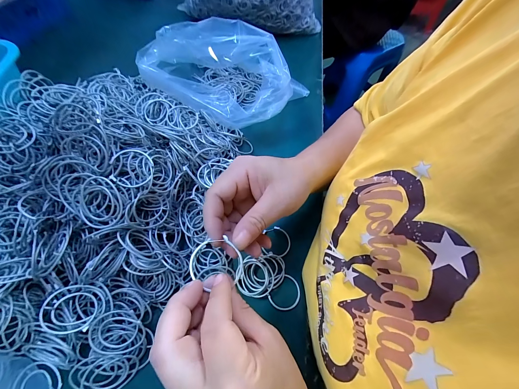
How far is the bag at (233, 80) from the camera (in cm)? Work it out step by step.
Endpoints: (157, 30), (288, 102)
Actual size ≈ 23.2 cm
Size in pixels = √((288 − 157)² + (102 − 30)²) = 149 px
Focal length ≈ 240 px
Depth = focal length × actual size / size in pixels = 240 × 23.2 / 149 = 37.4 cm
